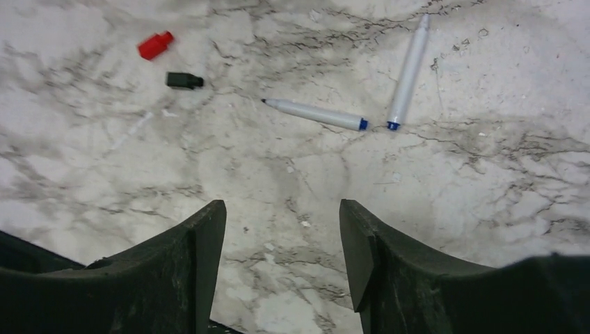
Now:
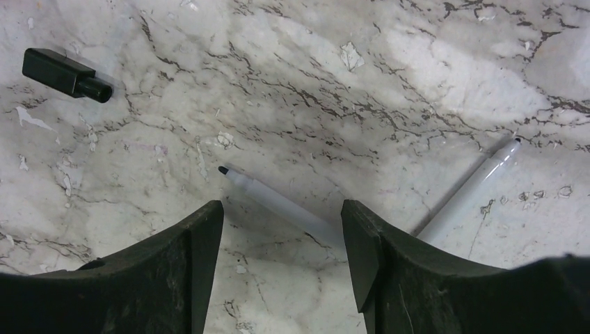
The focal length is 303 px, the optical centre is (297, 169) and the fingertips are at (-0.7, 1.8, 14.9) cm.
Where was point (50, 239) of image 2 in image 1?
[179, 187]
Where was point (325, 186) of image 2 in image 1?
[324, 91]
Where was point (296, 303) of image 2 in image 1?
[333, 185]
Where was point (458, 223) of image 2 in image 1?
[420, 82]
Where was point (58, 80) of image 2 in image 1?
[180, 81]
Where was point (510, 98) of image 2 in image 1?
out of view
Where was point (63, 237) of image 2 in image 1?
[186, 183]
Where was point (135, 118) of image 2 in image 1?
[216, 93]
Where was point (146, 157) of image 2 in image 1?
[224, 113]
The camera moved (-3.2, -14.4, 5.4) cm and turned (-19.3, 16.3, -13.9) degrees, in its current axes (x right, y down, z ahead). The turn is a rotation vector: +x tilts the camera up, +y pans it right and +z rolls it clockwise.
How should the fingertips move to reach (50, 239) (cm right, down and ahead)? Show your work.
Match in image 1: (179, 187)
Lens distortion: small
Without the rotation = (179, 187) rotated by (19.3, -16.3, 13.9) degrees = (65, 27)
Disparity in y = 27 - 239 = -212 px
Pixels from centre = 27 - 169 = -142 px
Depth = (focal length * move down - pixels from centre * move ahead) / disparity = (303 * (-14.4) - (-142) * 5.4) / (-212) = (-4363.2 - (-766.8)) / (-212) = -3596.4 / (-212) = 17.0 cm
Right of the camera ~ -14.1 cm
Down from the camera ~ 4.0 cm
From the fingertips = (right, down, depth) - fingertips = (-14.1, 4.0, 17.0) - (-0.7, 1.8, 14.9) = (-13.4, 2.2, 2.1) cm
Would closing now pinch that exact spot? no
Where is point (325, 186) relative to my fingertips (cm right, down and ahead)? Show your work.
Match in image 1: (324, 91)
Lens distortion: small
Without the rotation = (324, 91) rotated by (19.3, -16.3, 13.9) degrees = (270, -34)
Disparity in y = -34 - 186 = -220 px
Pixels from centre = -34 - 169 = -203 px
Depth = (focal length * move down - pixels from centre * move ahead) / disparity = (303 * (-14.4) - (-203) * 5.4) / (-220) = (-4363.2 - (-1096.2)) / (-220) = -3267 / (-220) = 14.8 cm
Right of the camera = (x - centre x) * depth / focal length = (325 - 297) * 14.8 / 303 = 1.4 cm
Down from the camera = (y - centre y) * depth / focal length = (186 - 169) * 14.8 / 303 = 0.8 cm
From the fingertips = (right, down, depth) - fingertips = (1.4, 0.8, 14.8) - (-0.7, 1.8, 14.9) = (2.1, -1.0, -0.1) cm
Would closing now pinch that exact spot? maybe
